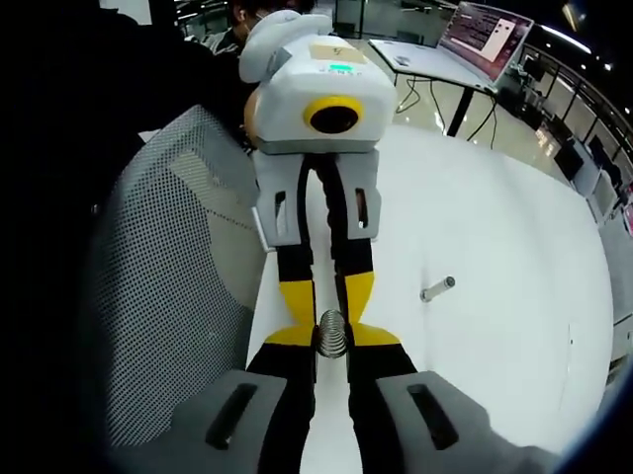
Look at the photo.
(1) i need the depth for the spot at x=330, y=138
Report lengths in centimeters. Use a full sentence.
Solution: The range from the camera to the spot at x=330, y=138 is 10.5 centimetres.
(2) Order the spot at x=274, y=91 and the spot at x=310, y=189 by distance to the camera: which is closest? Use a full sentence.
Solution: Of the spot at x=274, y=91 and the spot at x=310, y=189, the lower depth value goes to the spot at x=274, y=91.
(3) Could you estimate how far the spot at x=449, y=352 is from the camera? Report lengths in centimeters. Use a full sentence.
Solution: From where the picture was taken, the spot at x=449, y=352 is about 18.0 centimetres away.
